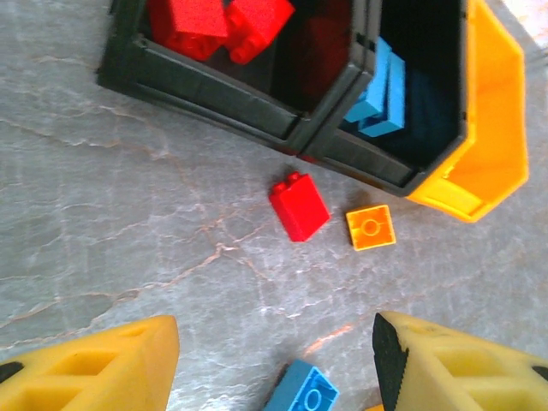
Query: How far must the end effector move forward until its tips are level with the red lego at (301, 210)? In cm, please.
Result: ~14.1 centimetres
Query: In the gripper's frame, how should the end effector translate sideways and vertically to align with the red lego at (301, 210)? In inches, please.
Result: 0.7 inches right / 1.3 inches down
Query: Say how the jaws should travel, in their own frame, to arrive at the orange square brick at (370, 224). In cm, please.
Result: 7.7 centimetres right / 5.9 centimetres down / 17.0 centimetres forward
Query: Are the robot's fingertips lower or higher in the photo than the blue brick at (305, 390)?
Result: higher
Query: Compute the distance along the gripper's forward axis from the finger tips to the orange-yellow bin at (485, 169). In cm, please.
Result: ~25.9 centimetres
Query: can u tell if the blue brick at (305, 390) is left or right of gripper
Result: right
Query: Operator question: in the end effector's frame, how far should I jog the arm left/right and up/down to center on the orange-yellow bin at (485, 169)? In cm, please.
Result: 21.7 centimetres right / 4.3 centimetres down
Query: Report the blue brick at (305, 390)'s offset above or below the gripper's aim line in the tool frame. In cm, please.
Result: 12.9 centimetres down
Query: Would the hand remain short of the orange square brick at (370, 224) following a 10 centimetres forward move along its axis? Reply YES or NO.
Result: YES
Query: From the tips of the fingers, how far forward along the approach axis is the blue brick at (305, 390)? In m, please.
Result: ~0.074 metres
